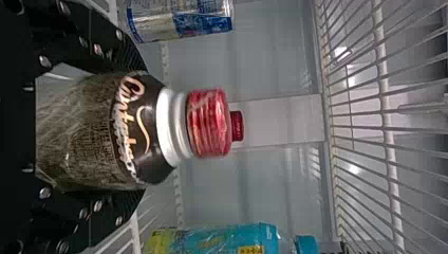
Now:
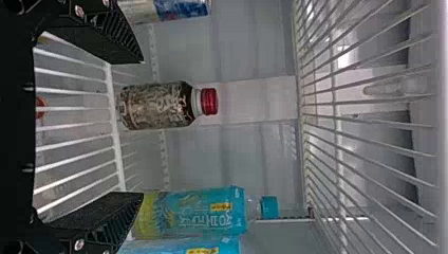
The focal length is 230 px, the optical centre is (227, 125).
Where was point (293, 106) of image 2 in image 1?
[319, 127]
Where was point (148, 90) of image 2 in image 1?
hidden
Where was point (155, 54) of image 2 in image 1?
[168, 72]
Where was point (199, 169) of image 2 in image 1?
[214, 197]
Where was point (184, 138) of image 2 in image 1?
[197, 162]
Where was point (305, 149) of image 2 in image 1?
[335, 175]
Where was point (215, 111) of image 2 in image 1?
[241, 137]
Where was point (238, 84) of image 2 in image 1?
[258, 103]
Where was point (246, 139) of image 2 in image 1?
[267, 163]
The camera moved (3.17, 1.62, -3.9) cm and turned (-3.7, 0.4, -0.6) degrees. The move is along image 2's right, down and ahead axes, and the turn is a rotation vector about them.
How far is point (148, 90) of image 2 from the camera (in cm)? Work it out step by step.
Same point in image 1: hidden, so can't triangulate
Depth by eye ≈ 30.5 cm
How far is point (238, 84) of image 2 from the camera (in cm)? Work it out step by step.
Same point in image 1: (258, 103)
Lens distortion: small
Without the rotation = (258, 103) rotated by (3.7, -0.4, 0.6) degrees = (257, 88)
Disparity in x = 257 - 238 = 19 px
Pixels from centre = 257 - 227 = 30 px
Depth = (focal length · move right - pixels from centre · move ahead) / disparity = (230 · 3.17 - 30 · (-3.9)) / 19 = (729.1 - (-117)) / 19 = 846.1 / 19 = 44.5 cm
